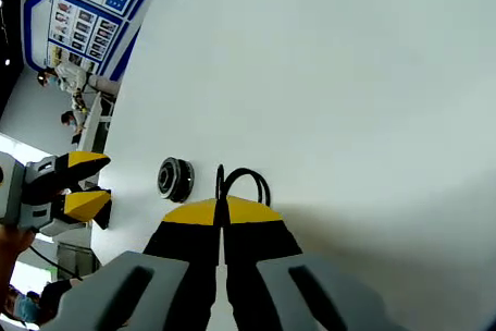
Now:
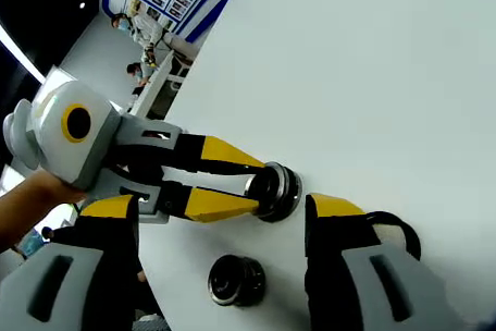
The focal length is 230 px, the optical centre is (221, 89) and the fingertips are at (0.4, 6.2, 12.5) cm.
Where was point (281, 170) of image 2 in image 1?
[174, 161]
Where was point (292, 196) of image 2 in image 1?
[185, 179]
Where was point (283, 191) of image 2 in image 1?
[177, 176]
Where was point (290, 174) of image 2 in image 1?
[182, 163]
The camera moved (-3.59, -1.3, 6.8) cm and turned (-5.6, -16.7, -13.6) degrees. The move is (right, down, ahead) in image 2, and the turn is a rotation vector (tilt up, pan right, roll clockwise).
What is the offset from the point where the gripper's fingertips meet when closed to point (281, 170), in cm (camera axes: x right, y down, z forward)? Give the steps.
Same point in image 1: (174, 161)
Lens distortion: too large to triangulate
Depth ≈ 14.4 cm
Right of the camera ≈ 4.0 cm
Down from the camera ≈ 5.4 cm
From the fingertips = (right, down, depth) − fingertips = (4.0, 5.4, 14.4) − (0.4, 6.2, 12.5) = (3.6, -0.8, 1.9) cm
Between the fingers? no
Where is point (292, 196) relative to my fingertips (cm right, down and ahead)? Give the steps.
Same point in image 1: (185, 179)
Lens distortion: too large to triangulate
Depth ≈ 13.3 cm
Right of the camera ≈ 4.5 cm
Down from the camera ≈ 6.9 cm
From the fingertips = (right, down, depth) − fingertips = (4.5, 6.9, 13.3) − (0.4, 6.2, 12.5) = (4.1, 0.7, 0.8) cm
Between the fingers? maybe
